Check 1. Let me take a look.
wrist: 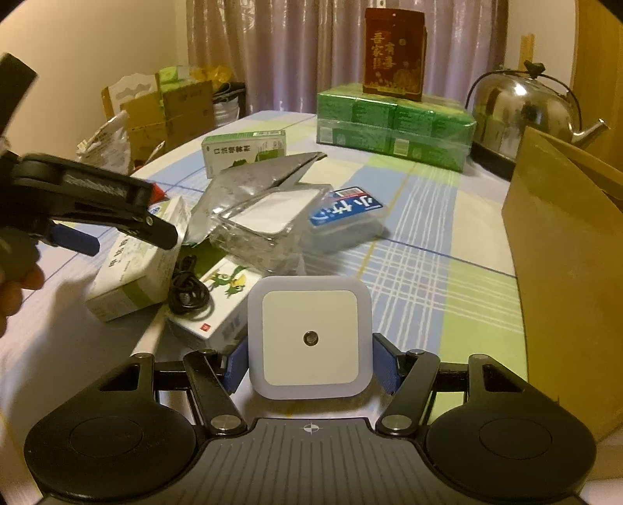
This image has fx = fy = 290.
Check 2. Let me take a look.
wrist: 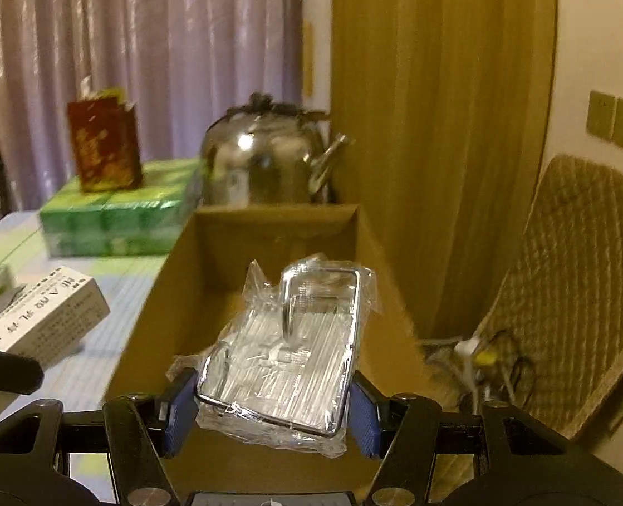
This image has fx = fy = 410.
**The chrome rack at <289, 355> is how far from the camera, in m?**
The chrome rack at <289, 355> lies at roughly 0.139 meters from the camera.

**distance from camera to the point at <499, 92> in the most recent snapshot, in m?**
The point at <499, 92> in the most recent snapshot lies at roughly 0.753 meters from the camera.

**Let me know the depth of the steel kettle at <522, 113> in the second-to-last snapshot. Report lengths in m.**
Measured from the camera, the steel kettle at <522, 113> in the second-to-last snapshot is 0.345 meters away.

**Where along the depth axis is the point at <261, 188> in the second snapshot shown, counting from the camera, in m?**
The z-distance from the camera to the point at <261, 188> in the second snapshot shown is 0.673 meters.

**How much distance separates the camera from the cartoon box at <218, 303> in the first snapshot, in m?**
The camera depth at the cartoon box at <218, 303> in the first snapshot is 0.171 meters.

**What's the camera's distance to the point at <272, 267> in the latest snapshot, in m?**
The range from the camera to the point at <272, 267> in the latest snapshot is 0.537 meters.

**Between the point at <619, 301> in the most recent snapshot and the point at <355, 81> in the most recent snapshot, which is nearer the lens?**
Looking at the point at <355, 81> in the most recent snapshot and the point at <619, 301> in the most recent snapshot, what sits nearer the lens is the point at <619, 301> in the most recent snapshot.

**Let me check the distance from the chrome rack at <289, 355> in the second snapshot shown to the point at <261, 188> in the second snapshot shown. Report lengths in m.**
distance from the chrome rack at <289, 355> in the second snapshot shown to the point at <261, 188> in the second snapshot shown is roughly 0.557 meters

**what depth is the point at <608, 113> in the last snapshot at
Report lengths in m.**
Along the camera's viewing axis, the point at <608, 113> in the last snapshot is 0.584 meters out.

